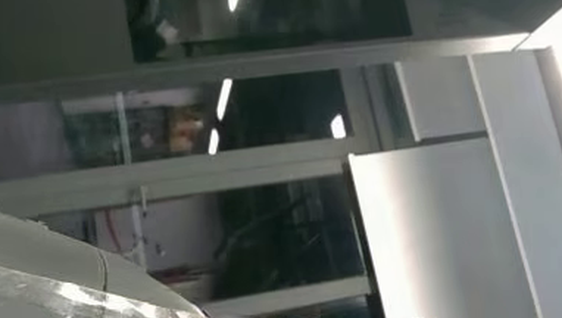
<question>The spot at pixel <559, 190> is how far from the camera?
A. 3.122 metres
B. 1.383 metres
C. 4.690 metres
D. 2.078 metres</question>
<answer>A</answer>
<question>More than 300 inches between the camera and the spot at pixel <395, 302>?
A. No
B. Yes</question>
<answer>A</answer>
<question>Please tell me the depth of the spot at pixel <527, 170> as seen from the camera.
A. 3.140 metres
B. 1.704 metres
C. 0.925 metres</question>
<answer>A</answer>
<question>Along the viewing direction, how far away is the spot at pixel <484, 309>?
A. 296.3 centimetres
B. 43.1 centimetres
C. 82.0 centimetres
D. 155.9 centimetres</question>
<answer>A</answer>
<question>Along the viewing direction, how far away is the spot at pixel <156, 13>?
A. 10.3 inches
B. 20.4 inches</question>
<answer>B</answer>
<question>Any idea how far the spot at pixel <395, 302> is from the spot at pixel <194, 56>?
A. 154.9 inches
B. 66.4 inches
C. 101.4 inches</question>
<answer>C</answer>
